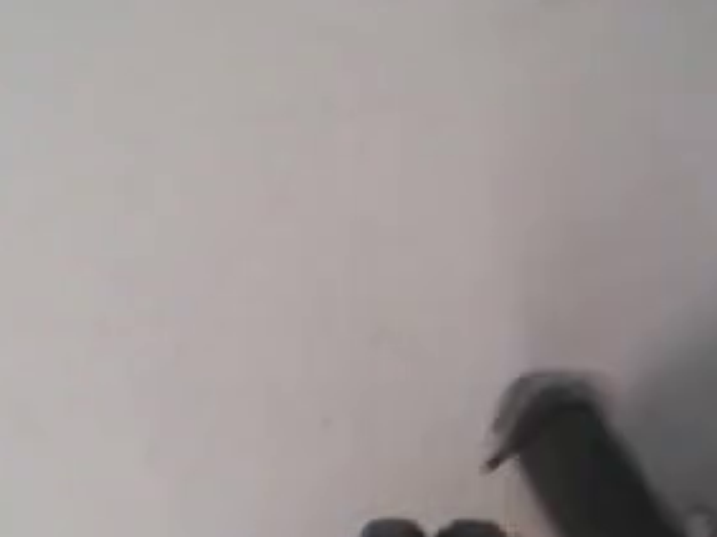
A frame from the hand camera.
Question: In three-dimensional space, how far apart are point (358, 8) and point (667, 168)? Measure in mm. Just the number.
Answer: 69

Question: In three-dimensional space, how far apart are point (677, 297) and point (19, 168)? Measure in mm. Just the number.
Answer: 132

Question: In three-dimensional space, how far apart are point (57, 36) and point (148, 530)? Measure in mm. Just the number.
Answer: 99

Question: What is the depth value of point (19, 168)? Measure in mm. Just the number.
Answer: 242

